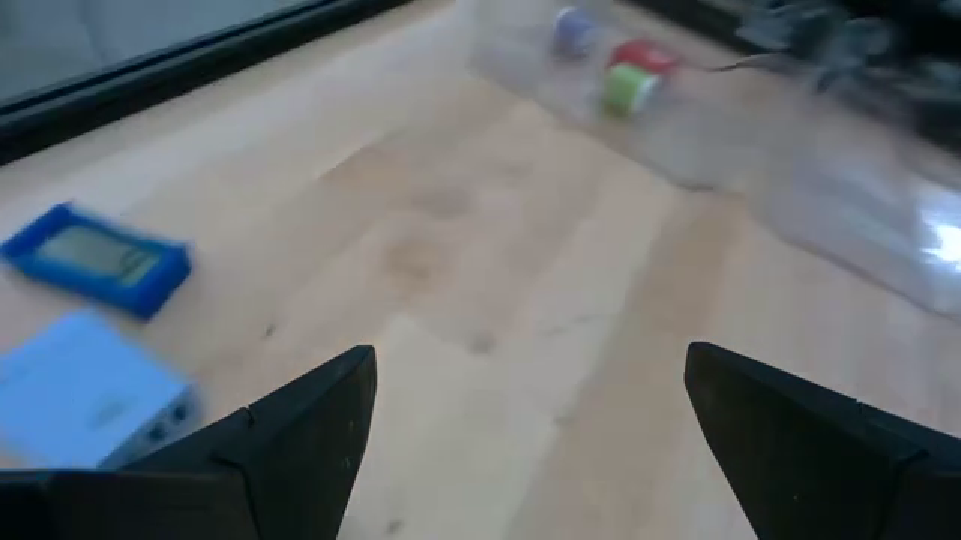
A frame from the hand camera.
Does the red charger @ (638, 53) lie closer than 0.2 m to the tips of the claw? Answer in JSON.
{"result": false}

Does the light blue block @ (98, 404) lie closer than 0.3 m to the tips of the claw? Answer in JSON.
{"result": true}

